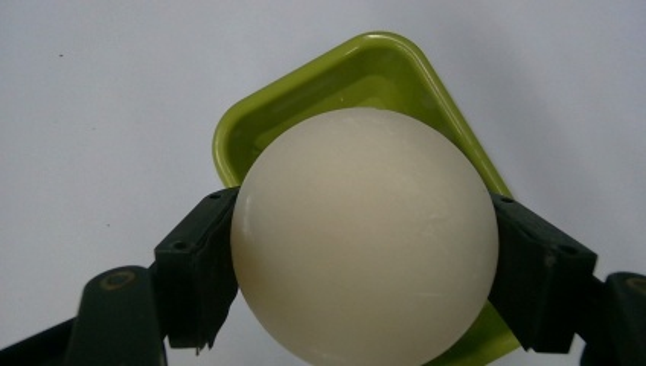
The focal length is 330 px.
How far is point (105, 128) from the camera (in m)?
0.17
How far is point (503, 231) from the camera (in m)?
0.08
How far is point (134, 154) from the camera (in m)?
0.17
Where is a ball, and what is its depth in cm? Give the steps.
Location: (364, 231)
Edges: (232, 237), (497, 237)
Apparent size = 497 - 232 = 265 px
True size ≈ 6.2 cm
Depth = focal length * true size / apparent size = 330 * 6.2 / 265 = 7.7 cm
